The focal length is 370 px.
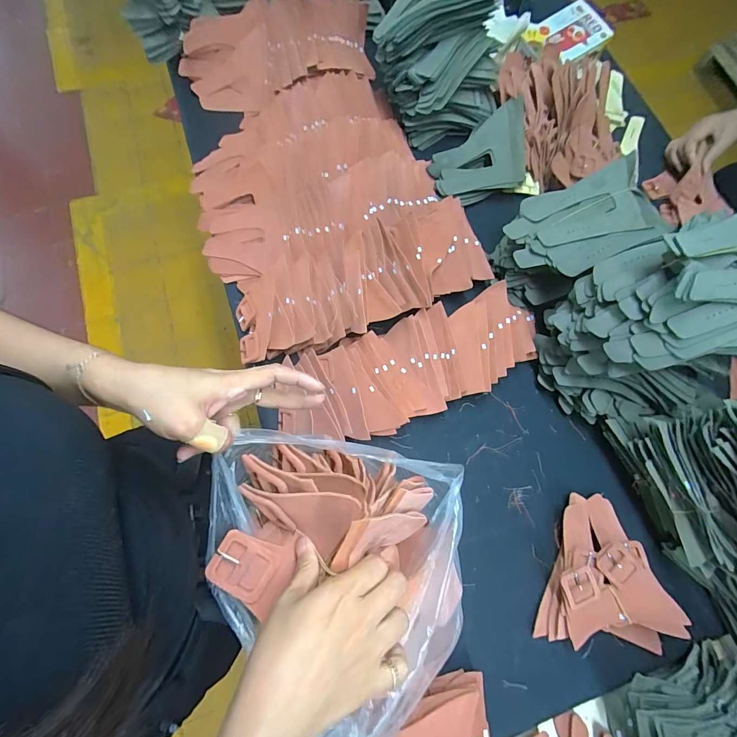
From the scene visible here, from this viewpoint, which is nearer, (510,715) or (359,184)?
(510,715)

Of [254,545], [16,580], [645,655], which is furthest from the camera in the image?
[645,655]

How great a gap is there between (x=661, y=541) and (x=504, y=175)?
2.198 ft

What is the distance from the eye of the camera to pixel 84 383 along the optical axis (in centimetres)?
26.9

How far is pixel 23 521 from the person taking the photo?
0.181m

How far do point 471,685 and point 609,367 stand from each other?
0.449 meters

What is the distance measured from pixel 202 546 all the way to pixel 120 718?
22.2 cm

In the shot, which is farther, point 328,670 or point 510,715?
point 510,715

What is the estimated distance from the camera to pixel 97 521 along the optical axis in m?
0.216

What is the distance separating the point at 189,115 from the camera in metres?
0.817

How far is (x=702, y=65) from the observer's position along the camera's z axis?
173.2 centimetres

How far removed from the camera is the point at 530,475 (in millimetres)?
575

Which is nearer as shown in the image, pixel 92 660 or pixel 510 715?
pixel 92 660

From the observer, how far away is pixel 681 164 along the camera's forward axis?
72.0cm

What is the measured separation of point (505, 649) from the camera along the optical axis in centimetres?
50.6

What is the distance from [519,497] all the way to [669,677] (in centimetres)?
28.1

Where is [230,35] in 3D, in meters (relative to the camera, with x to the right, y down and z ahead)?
(-0.269, -0.650, 0.718)

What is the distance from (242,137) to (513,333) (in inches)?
25.87

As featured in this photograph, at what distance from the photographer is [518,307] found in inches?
25.12

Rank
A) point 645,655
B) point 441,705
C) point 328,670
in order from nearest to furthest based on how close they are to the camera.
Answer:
point 328,670 < point 441,705 < point 645,655

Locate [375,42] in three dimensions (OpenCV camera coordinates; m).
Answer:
(0.013, -0.593, 0.668)

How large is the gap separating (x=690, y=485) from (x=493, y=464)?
0.786 ft

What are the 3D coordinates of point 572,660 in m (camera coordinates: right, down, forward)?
(0.279, 0.399, 0.502)
